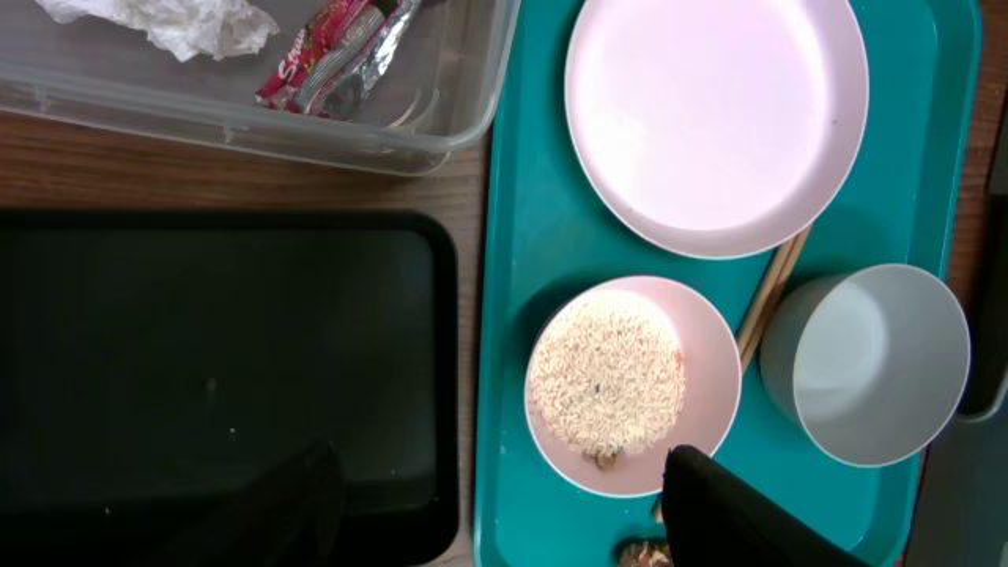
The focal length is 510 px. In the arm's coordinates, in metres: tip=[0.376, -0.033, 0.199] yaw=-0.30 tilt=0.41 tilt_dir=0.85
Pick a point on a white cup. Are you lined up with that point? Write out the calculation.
White cup: pixel (867, 340)
Spot straight below the gripper: (443, 315)
Gap right in the image ≈ 0.281 m
Gap up in the image ≈ -0.023 m
Image right, in the arm's axes = (cos(yaw), sin(yaw)) = (cos(-0.30), sin(-0.30)) = (0.955, -0.296)
Image up, in the arm's axes = (-sin(yaw), cos(yaw)) = (0.296, 0.955)
Move = gap right × image right + gap up × image up = 0.281 × (0.955, -0.296) + (-0.023) × (0.296, 0.955) = (0.262, -0.105) m
New position = tip + move = (0.376, -0.033) + (0.262, -0.105) = (0.638, -0.138) m
Length of the move = √(0.262² + (-0.105)²) = 0.282 m
Lined up (within 0.02 m)? 0.282 ≥ 0.02, so no
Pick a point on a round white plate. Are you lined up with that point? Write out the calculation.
Round white plate: pixel (715, 87)
Spot straight below the gripper: (443, 315)
Gap right in the image ≈ 0.163 m
Gap up in the image ≈ 0.135 m
Image right, in the arm's axes = (cos(yaw), sin(yaw)) = (cos(-0.30), sin(-0.30)) = (0.955, -0.296)
Image up, in the arm's axes = (-sin(yaw), cos(yaw)) = (0.296, 0.955)
Move = gap right × image right + gap up × image up = 0.163 × (0.955, -0.296) + 0.135 × (0.296, 0.955) = (0.196, 0.081) m
New position = tip + move = (0.376, -0.033) + (0.196, 0.081) = (0.572, 0.048) m
Length of the move = √(0.196² + 0.081²) = 0.212 m
Lined up (within 0.02 m)? 0.212 ≥ 0.02, so no
